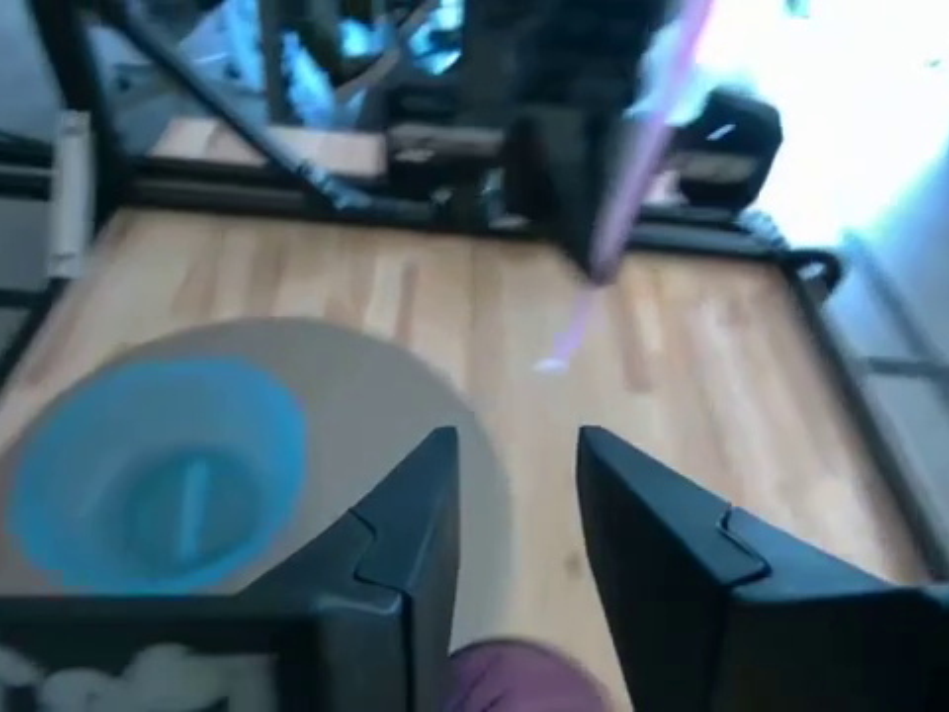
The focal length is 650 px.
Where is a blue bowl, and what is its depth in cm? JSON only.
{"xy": [161, 457], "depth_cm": 47.1}
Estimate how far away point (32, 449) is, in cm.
39.7
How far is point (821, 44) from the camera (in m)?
3.52
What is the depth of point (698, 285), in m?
0.69
